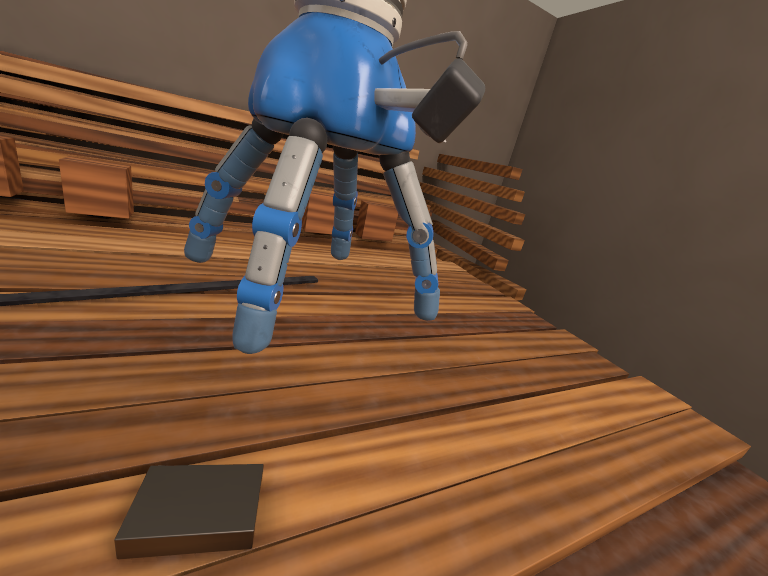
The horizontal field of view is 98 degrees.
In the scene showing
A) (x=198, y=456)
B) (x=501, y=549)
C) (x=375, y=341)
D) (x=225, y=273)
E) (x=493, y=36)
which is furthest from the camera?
(x=493, y=36)

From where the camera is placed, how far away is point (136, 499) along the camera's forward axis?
0.39 meters

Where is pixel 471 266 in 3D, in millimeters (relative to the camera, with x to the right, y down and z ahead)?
(490, -120, 1877)

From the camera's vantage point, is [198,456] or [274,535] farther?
[198,456]

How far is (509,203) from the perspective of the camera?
109.42 inches

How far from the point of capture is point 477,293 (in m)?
1.43

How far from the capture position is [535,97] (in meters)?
2.58

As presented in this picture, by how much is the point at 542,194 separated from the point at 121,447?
2722 mm

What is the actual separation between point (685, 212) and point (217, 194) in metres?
2.30

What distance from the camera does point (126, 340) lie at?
68.4cm

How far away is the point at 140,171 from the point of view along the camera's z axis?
4.798 feet

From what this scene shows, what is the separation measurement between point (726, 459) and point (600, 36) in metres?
2.52

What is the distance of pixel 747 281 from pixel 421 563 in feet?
6.62

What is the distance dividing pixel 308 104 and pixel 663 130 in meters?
2.43

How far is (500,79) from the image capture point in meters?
2.44

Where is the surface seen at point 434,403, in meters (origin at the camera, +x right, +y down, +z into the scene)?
(0.107, 0.245, 0.711)

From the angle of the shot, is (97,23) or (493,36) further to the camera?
(493,36)

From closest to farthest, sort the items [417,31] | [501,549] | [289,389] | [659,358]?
[501,549], [289,389], [659,358], [417,31]

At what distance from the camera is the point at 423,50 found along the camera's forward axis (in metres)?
2.14

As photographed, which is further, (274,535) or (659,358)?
(659,358)

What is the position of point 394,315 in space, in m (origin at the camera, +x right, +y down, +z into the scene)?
(0.033, 0.087, 1.059)

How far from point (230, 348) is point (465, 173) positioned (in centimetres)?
239.7

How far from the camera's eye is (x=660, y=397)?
3.132 ft
